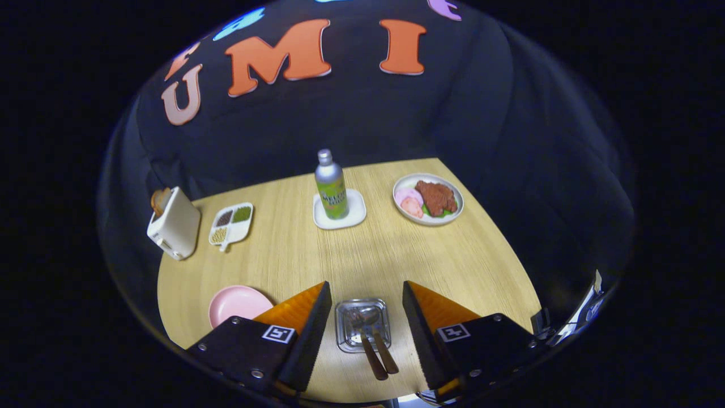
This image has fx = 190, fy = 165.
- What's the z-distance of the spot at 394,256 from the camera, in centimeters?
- About 37.8 centimeters.
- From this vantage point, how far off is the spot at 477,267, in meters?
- I'd say 0.338 meters.
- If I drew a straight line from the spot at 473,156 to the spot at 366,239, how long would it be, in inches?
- Approximately 25.4 inches.
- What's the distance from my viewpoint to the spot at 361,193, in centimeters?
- Looks like 53.8 centimeters.
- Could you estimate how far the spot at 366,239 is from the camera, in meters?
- That's 0.415 meters.
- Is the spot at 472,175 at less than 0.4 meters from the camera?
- No.
